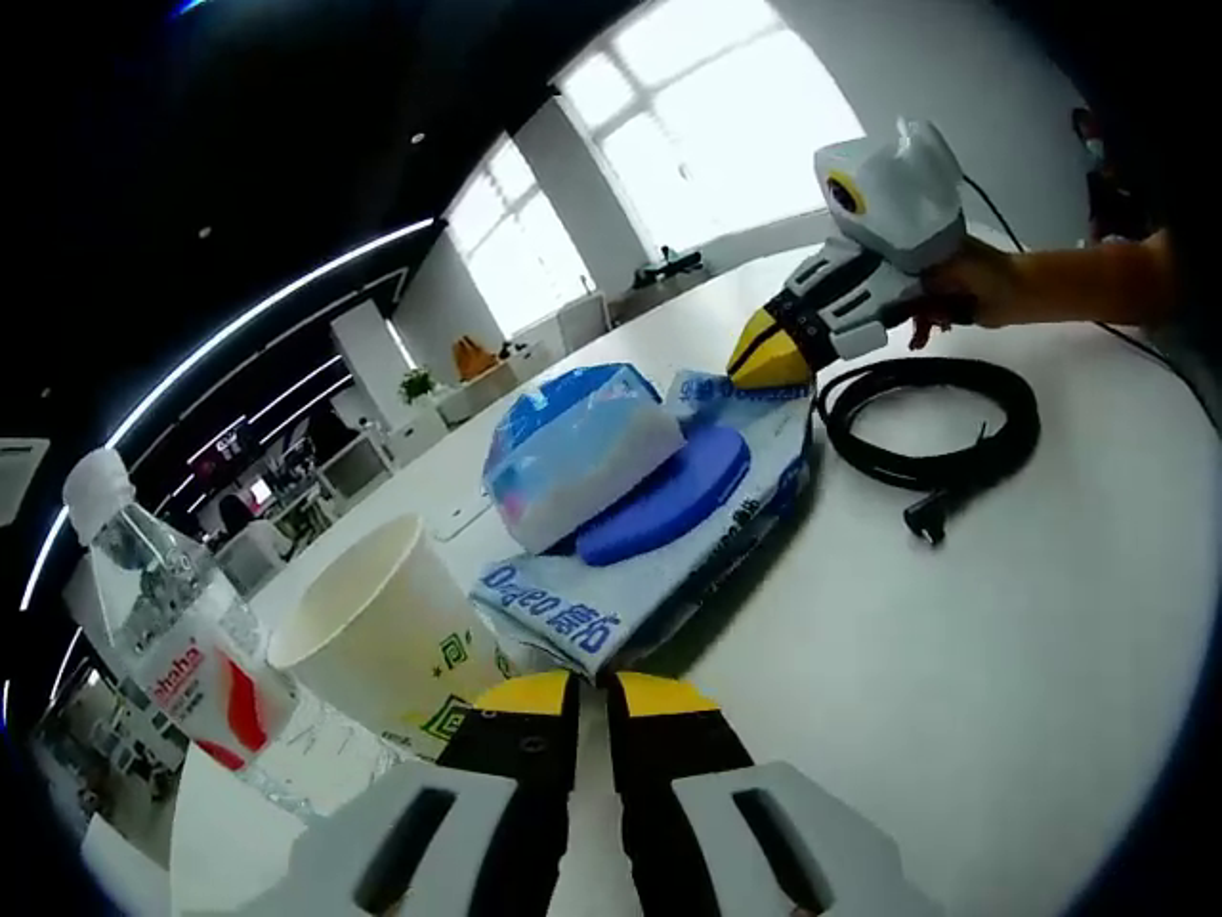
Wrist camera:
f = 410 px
Q: Suppose the white paper cup gets bumped rightward in the photo. Does that move it toward the centre? Answer in JSON.
A: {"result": "yes"}
Q: In a horizontally flipped, selfie-style version of this photo, is the white paper cup on the left or right? Answer in JSON.
A: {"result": "right"}
